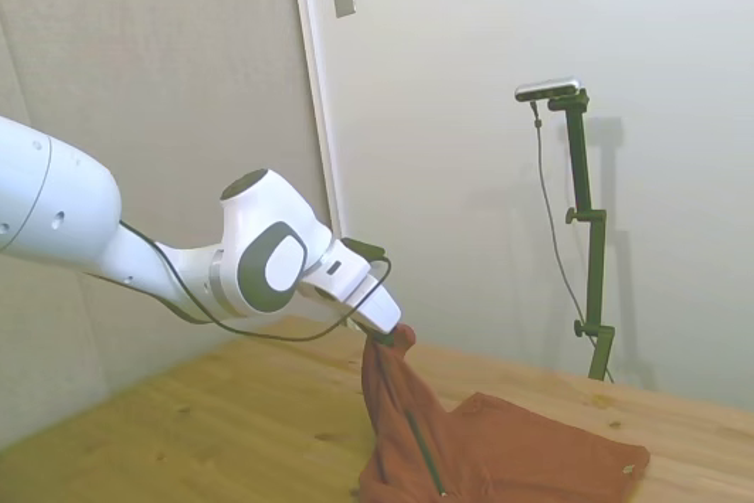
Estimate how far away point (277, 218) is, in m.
0.675
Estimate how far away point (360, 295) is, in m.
0.716
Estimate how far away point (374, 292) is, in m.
0.722
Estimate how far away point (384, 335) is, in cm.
85.3
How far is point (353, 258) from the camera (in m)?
0.723
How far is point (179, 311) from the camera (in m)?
0.705
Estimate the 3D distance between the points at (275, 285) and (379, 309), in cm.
15.0
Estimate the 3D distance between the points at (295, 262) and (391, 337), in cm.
26.3
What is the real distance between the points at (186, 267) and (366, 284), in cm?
22.3
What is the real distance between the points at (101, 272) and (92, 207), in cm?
13.4
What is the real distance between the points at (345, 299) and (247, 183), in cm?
18.6
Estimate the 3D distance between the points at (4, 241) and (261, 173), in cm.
29.1
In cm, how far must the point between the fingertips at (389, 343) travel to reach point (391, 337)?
1.6
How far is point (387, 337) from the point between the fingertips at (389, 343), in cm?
2.1
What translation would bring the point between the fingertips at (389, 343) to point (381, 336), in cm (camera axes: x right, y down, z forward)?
-1.2, -1.5, -2.8
